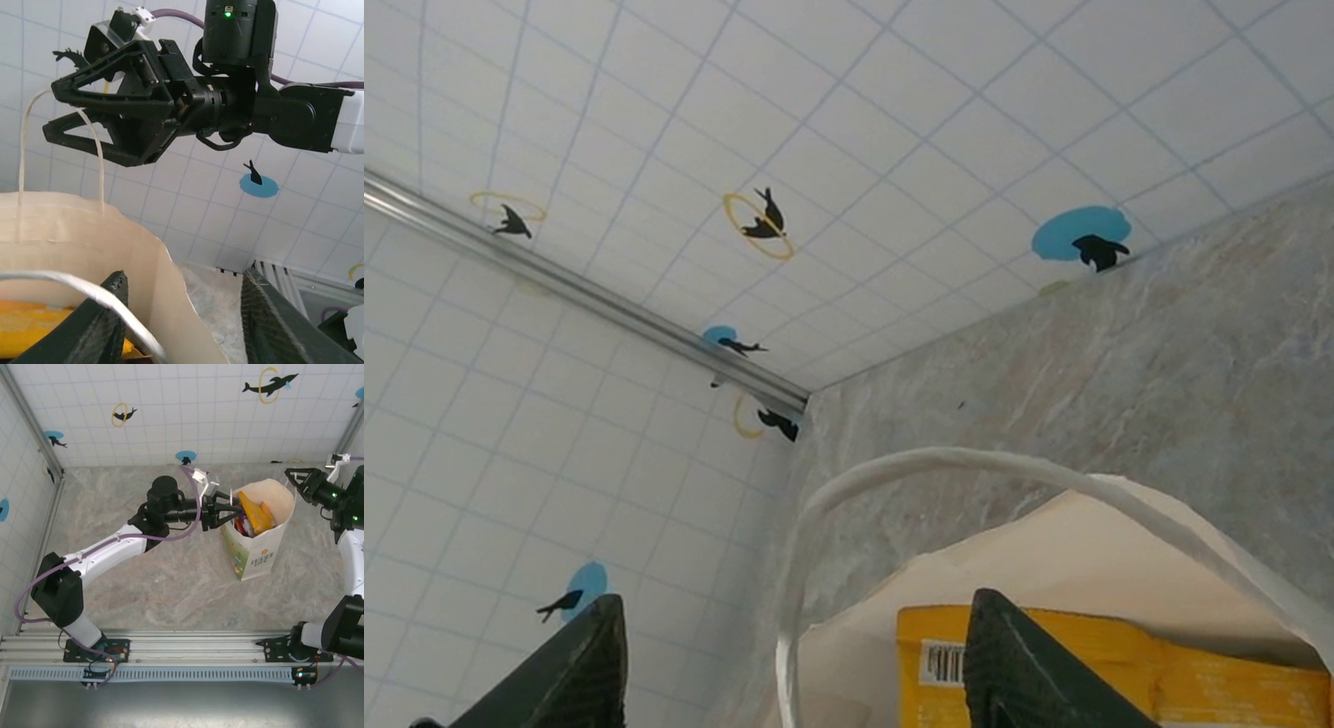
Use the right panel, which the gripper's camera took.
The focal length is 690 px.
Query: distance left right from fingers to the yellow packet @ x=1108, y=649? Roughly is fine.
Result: 4 in to the right
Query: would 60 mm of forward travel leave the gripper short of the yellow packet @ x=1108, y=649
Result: Yes
